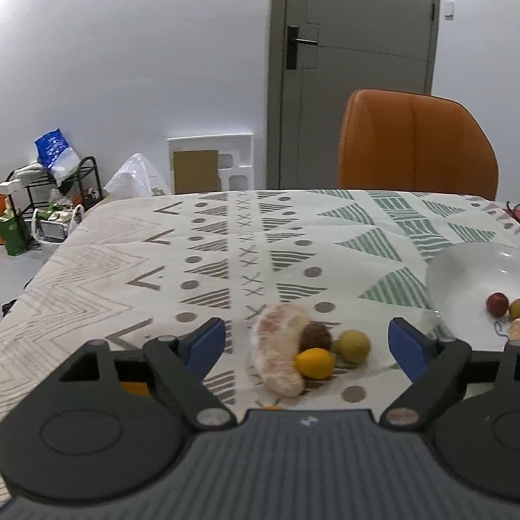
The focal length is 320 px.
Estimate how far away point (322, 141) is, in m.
1.675
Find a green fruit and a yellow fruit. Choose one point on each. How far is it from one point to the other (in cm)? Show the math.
Green fruit: pixel (354, 345), depth ~ 23.9 cm
Yellow fruit: pixel (315, 362), depth ~ 22.5 cm
Difference across the image ~ 3.1 cm
Depth difference = 23.9 - 22.5 = 1.4 cm
Distance = sqrt(difference across the image**2 + depth difference**2) = sqrt(3.1**2 + 1.4**2) = 3.4 cm
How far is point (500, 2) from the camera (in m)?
0.857
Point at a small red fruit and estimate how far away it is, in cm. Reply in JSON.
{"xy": [498, 304], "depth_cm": 27.8}
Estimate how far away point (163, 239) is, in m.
0.380
